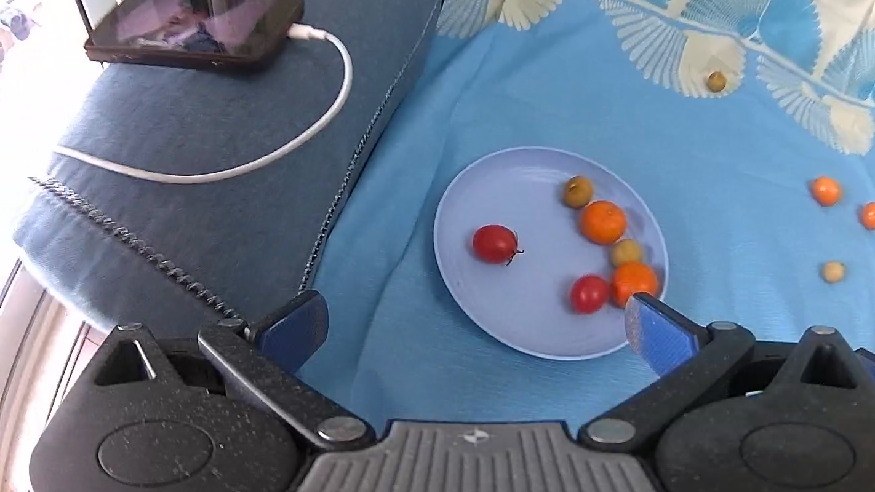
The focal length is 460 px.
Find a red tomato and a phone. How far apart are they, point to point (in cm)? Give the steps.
Red tomato: at (589, 291), depth ≈ 33.2 cm
Phone: at (186, 28), depth ≈ 22.9 cm
Gap in the image plane ≈ 31.8 cm
Depth gap = 33.2 − 22.9 = 10.3 cm
Straight-line distance = √(gap in the image plane² + depth gap²) = √(31.8² + 10.3²) = 33.4 cm
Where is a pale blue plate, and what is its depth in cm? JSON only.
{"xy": [521, 302], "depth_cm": 33.3}
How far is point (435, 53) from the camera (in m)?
0.50
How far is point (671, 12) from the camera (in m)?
0.58
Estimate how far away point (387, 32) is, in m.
0.37
